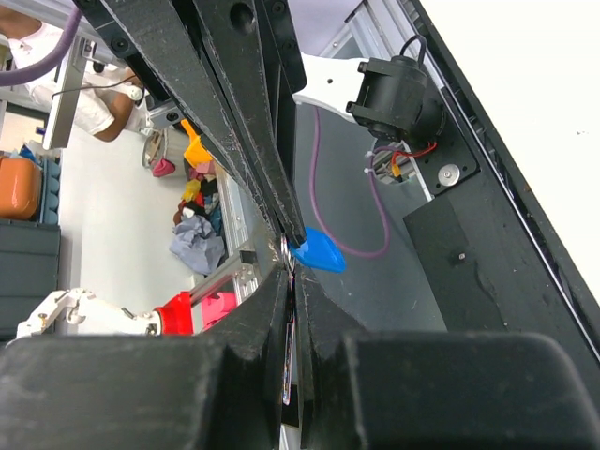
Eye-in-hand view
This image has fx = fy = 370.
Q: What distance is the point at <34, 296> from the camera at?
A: Its depth is about 177.8 cm.
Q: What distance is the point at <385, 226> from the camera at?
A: Its depth is about 55.5 cm.
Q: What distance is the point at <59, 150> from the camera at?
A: Its depth is about 240.8 cm.
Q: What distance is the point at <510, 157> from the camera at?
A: Its depth is about 43.5 cm.
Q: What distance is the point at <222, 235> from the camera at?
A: Its depth is about 244.4 cm.
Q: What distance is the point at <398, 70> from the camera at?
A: Its depth is about 40.3 cm.
